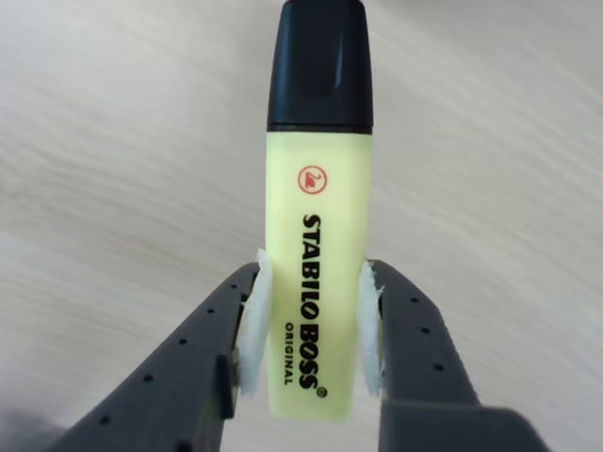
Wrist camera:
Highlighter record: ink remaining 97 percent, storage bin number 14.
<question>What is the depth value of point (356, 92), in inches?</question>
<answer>4.0</answer>
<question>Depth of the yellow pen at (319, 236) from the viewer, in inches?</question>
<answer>4.3</answer>
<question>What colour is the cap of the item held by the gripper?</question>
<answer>Black.</answer>
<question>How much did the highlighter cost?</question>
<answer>The photo doesn't show what it cost, so I can't tell.</answer>
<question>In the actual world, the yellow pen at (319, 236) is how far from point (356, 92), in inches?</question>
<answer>1.8</answer>
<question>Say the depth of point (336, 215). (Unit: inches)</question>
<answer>4.3</answer>
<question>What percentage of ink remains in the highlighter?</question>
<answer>97 percent.</answer>
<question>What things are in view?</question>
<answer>A highlighter, gripper fingers and a pale wood-grain surface.</answer>
